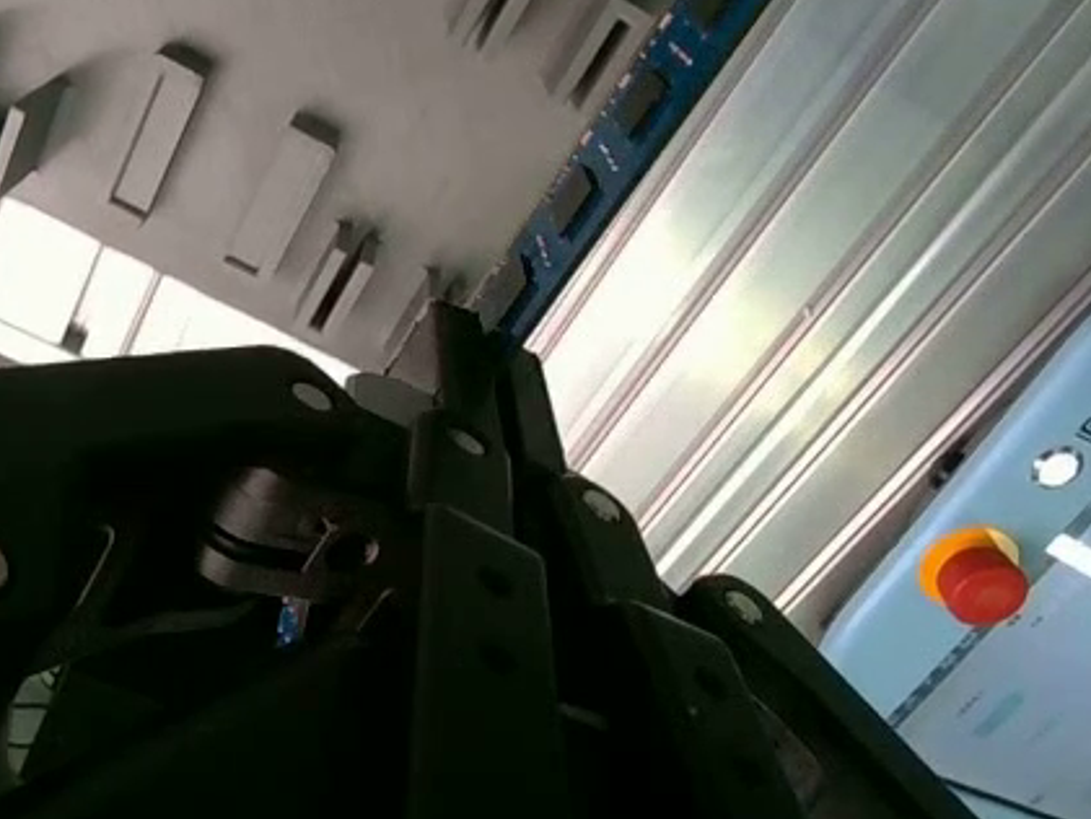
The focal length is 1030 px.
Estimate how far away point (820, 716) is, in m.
0.109
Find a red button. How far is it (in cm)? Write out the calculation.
Pixel: (980, 584)
Endpoints: (953, 558), (1010, 615)
Span in the image = √((1010 − 953)² + (615 − 558)²) = 81 px
Real span ≈ 2.9 cm
Distance = focal length × real span ÷ span in the image = 1030 × 2.9 ÷ 81 = 36.9 cm
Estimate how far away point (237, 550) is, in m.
0.108
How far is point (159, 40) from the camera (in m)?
0.330
